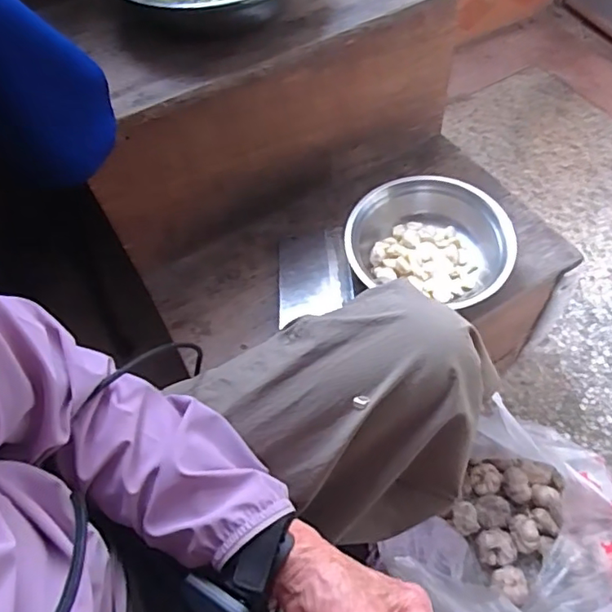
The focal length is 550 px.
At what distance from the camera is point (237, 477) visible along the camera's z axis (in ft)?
1.322

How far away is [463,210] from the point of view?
0.696 m

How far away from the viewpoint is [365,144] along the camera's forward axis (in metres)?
0.759

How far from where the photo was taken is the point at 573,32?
1.333 meters

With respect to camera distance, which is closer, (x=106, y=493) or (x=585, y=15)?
(x=106, y=493)

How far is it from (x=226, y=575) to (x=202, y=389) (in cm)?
13.5

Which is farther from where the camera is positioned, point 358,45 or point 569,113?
point 569,113

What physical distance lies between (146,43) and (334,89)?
0.749ft

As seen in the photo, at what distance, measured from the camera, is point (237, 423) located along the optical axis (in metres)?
0.440

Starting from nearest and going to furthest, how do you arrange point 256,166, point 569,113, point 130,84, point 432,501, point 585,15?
point 432,501, point 130,84, point 256,166, point 569,113, point 585,15

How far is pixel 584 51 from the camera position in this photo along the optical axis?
4.267 ft

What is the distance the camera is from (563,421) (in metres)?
0.854

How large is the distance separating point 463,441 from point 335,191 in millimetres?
457

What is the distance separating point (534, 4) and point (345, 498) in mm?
1449

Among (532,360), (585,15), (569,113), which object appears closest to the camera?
(532,360)

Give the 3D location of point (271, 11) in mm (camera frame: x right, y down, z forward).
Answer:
(-41, -351, 621)

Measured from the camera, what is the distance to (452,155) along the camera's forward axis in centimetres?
80.4

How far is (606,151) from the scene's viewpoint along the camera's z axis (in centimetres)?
112.8

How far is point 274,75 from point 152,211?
8.52 inches

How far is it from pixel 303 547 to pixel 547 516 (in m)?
0.499

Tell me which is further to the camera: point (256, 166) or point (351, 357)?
point (256, 166)

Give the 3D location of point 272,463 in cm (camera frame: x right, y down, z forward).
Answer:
(-2.5, 12.1, 44.0)

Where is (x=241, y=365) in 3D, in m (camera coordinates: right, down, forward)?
(-0.053, 0.047, 0.460)
